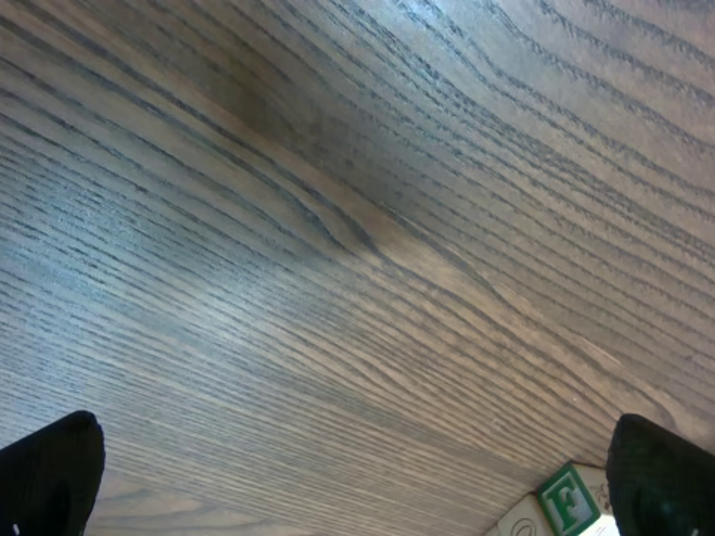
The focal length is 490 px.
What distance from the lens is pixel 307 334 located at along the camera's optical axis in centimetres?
17.3

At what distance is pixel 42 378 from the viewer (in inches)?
6.45

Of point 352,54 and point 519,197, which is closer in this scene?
point 352,54

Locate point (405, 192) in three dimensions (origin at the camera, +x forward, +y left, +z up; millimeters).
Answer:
(149, -15, 23)

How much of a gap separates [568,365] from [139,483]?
190 mm

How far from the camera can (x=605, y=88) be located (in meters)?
0.141

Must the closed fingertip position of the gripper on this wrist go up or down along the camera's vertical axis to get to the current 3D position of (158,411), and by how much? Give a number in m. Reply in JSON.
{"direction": "down", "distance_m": 0.021}

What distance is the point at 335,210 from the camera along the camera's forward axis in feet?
0.486

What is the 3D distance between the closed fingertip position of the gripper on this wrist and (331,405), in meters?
0.103

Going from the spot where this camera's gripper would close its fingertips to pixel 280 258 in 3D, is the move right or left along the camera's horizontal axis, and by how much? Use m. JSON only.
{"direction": "left", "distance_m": 0.022}

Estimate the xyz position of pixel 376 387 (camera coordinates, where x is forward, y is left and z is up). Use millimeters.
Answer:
(195, -7, -48)

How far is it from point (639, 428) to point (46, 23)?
149 millimetres

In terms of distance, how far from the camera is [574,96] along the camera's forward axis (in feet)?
0.462

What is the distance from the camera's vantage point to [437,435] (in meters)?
0.219

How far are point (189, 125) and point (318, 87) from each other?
0.116ft

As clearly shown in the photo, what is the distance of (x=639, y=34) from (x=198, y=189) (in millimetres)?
130

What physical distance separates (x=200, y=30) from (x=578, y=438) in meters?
0.239

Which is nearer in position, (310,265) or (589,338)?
(310,265)

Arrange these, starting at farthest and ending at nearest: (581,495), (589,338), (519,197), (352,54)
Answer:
1. (581,495)
2. (589,338)
3. (519,197)
4. (352,54)

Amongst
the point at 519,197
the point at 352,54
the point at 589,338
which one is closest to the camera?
the point at 352,54

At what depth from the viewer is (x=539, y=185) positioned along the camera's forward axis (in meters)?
0.156

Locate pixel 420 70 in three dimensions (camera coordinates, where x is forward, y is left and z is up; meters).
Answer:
(0.130, -0.017, 0.053)

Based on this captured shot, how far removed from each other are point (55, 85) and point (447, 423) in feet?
0.620

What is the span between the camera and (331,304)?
0.168 m

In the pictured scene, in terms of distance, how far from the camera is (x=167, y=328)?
0.530 ft

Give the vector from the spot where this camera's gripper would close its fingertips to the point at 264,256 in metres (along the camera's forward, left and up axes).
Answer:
(0.058, 0.027, 0.038)
